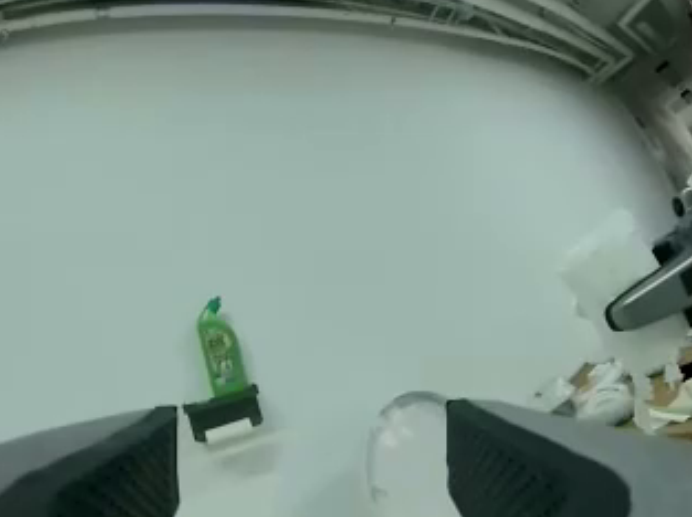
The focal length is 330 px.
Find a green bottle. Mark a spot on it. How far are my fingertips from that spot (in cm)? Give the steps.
Where the fingertips would meet: at (341, 399), depth ≈ 11.0 cm
Green bottle: at (217, 339), depth ≈ 76.6 cm
Ahead = object depth − fingertip depth = 76.6 − 11.0 = 65.6 cm
Right of the fingertips ≈ -25.1 cm
Down from the fingertips ≈ 16.9 cm
Straight-line distance = √(ahead² + right² + down²) = √(65.6² + (-25.1)² + 16.9²) = 72.2 cm
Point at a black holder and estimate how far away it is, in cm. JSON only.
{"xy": [217, 412], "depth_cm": 70.4}
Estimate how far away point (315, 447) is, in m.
0.780
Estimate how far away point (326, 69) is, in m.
1.324
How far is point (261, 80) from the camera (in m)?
1.191
